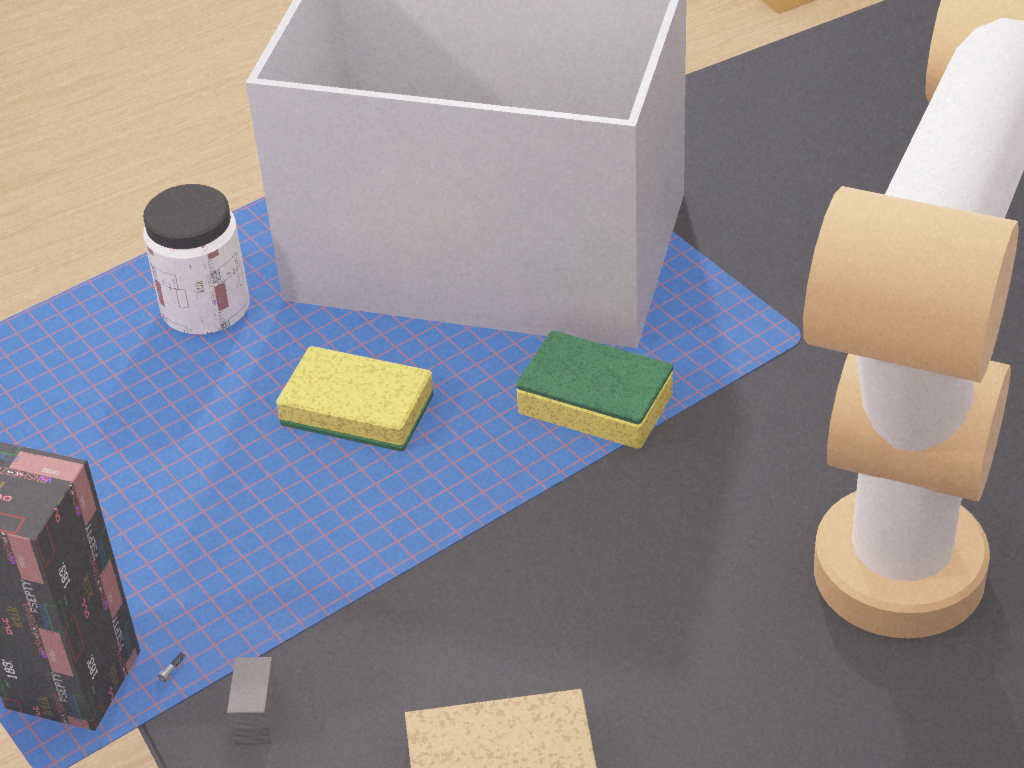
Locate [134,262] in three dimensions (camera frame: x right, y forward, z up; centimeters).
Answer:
(-32.2, 173.4, 10.4)

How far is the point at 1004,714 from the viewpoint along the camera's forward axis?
53.32 inches

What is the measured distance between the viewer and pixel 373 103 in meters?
1.520

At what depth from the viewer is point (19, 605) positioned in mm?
1300

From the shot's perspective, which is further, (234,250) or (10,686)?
(234,250)

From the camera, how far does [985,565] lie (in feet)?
4.610

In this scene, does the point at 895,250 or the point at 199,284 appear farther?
the point at 199,284

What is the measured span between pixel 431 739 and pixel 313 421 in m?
0.327

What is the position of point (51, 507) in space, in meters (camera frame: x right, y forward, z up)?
(-0.286, 1.264, -0.077)

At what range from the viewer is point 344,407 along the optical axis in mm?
1556

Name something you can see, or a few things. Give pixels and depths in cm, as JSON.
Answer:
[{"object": "bolt", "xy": [171, 667], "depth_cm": 140.8}, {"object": "sponge", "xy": [355, 398], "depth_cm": 156.2}]

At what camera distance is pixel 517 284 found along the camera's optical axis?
5.286 ft

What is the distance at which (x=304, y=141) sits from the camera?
1563 millimetres

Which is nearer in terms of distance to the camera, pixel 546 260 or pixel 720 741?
pixel 720 741

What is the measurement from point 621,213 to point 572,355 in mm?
120

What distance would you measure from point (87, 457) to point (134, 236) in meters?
1.326

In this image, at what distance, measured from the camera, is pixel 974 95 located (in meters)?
1.241

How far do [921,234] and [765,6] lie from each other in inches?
84.74
